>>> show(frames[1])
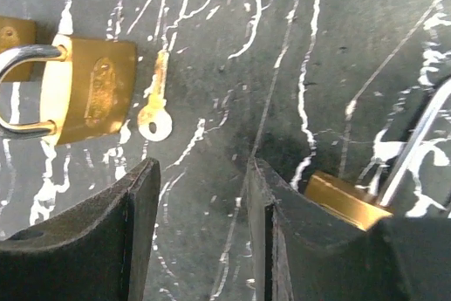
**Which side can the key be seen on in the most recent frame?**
left

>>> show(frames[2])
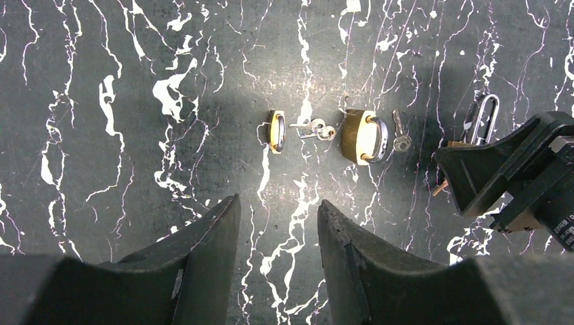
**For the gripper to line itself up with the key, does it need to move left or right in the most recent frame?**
right

